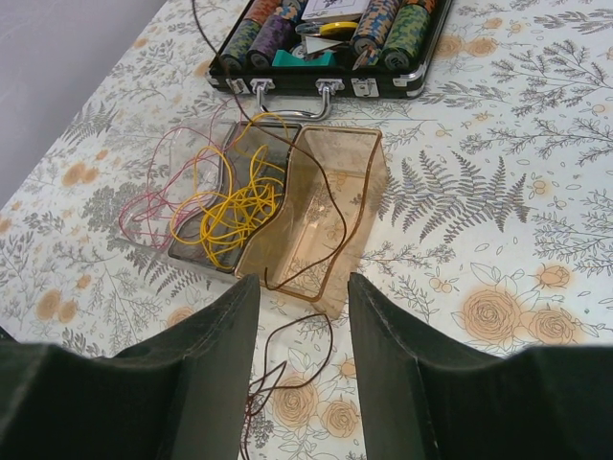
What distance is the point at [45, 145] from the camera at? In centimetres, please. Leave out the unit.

69.3

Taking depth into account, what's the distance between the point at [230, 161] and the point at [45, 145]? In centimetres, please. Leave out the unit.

51.2

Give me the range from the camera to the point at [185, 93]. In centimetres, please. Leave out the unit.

57.9

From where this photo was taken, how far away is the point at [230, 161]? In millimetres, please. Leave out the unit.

394

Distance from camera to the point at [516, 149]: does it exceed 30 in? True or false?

false

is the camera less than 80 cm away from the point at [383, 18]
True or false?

true

